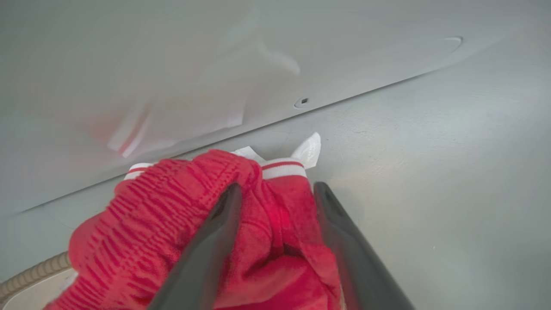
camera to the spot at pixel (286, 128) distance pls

Close to 240 millimeters.

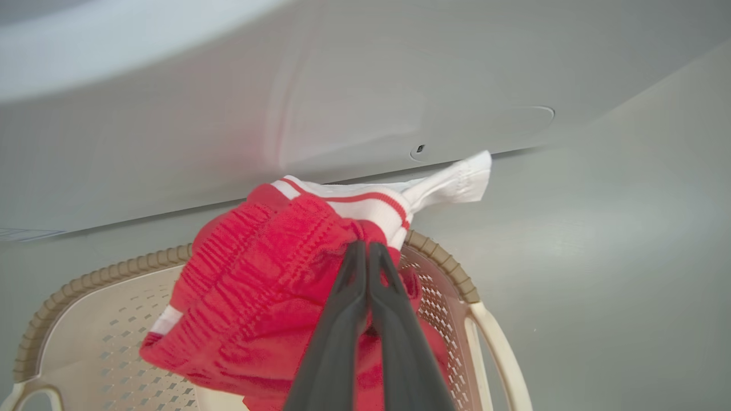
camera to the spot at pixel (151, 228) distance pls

Close to 247 millimeters.

